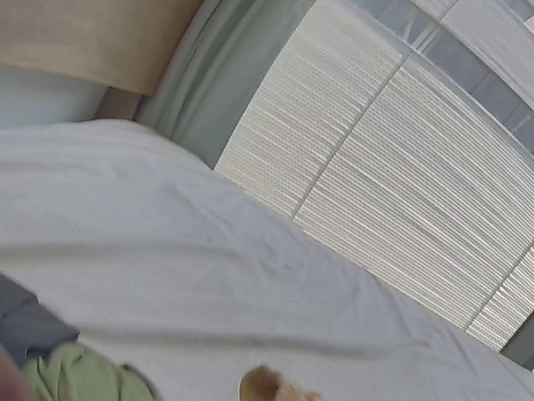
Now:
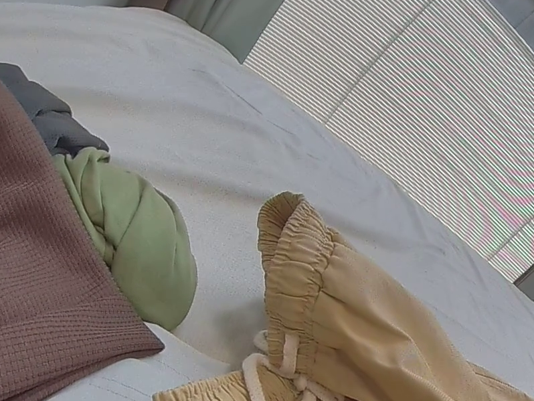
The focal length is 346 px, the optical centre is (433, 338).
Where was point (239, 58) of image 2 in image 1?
[210, 163]
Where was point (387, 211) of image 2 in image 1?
[368, 312]
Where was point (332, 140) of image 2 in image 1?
[307, 240]
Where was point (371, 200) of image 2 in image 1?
[350, 305]
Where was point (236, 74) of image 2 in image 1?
[206, 184]
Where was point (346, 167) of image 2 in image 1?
[323, 271]
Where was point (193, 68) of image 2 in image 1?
[163, 187]
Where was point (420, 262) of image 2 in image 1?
[405, 366]
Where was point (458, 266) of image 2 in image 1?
[443, 356]
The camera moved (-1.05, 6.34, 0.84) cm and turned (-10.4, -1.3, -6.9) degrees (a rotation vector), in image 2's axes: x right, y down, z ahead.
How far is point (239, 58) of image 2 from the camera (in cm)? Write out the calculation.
Match in image 1: (210, 163)
Lens distortion: too large to triangulate
Depth ~ 70.3 cm
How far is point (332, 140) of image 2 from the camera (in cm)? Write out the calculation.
Match in image 1: (307, 240)
Lens distortion: too large to triangulate
Depth ~ 78.5 cm
